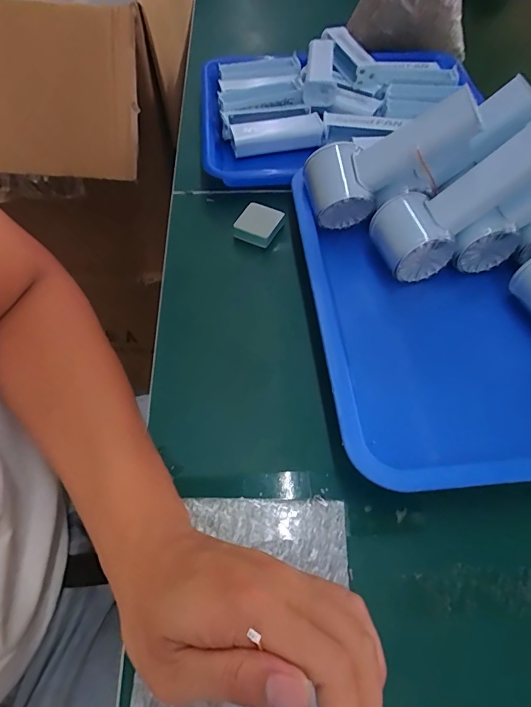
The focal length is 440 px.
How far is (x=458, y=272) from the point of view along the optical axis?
396mm

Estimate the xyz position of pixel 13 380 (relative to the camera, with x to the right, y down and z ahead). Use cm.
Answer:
(-16.6, 1.8, 28.8)

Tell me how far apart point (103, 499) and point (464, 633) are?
22.3 cm

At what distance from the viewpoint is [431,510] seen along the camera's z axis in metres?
0.293

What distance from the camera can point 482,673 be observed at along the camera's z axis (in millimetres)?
247

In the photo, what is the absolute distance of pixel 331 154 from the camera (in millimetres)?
395

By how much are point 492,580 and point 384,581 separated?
0.067m

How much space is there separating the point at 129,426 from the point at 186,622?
0.131 metres

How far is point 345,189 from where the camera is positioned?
38.3 cm

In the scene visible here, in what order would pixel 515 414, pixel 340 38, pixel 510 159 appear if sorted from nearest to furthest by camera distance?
pixel 510 159 → pixel 515 414 → pixel 340 38

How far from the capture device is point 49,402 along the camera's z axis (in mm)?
284

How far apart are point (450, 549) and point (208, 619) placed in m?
0.171

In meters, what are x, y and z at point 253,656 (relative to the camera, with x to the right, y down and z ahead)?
(-0.005, 0.124, 0.180)

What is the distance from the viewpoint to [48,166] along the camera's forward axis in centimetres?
49.9

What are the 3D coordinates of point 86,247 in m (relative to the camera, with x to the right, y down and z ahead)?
(-0.226, -0.135, 0.555)

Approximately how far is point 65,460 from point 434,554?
238mm

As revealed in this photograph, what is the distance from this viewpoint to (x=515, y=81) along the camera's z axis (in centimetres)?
34.8

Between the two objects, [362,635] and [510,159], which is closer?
[362,635]

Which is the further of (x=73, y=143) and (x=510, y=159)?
(x=73, y=143)

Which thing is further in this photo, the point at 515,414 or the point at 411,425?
the point at 411,425

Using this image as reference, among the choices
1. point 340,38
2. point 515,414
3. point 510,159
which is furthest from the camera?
point 340,38

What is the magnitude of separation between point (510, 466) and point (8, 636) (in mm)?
332

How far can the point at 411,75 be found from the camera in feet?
1.735
